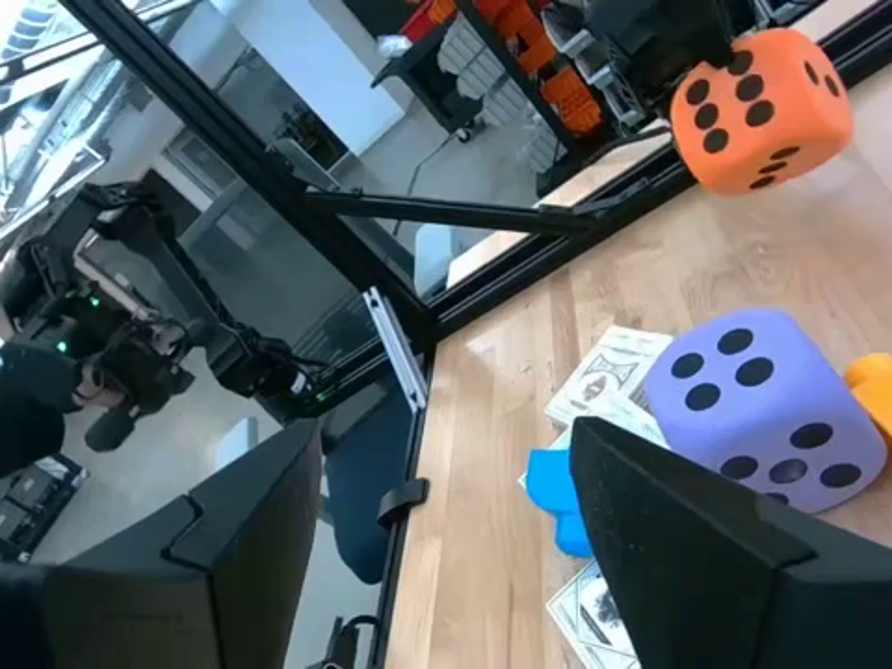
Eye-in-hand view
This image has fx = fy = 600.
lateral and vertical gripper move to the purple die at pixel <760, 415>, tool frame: right 158 millimetres, then down 71 millimetres
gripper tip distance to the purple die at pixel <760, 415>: 225 millimetres
